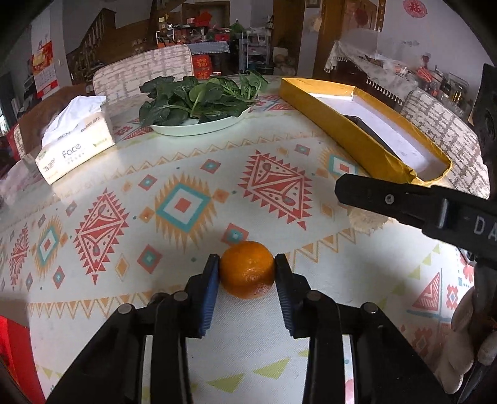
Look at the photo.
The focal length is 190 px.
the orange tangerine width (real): 3.1 centimetres
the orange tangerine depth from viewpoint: 10.1 centimetres
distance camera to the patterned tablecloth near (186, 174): 19.0 centimetres
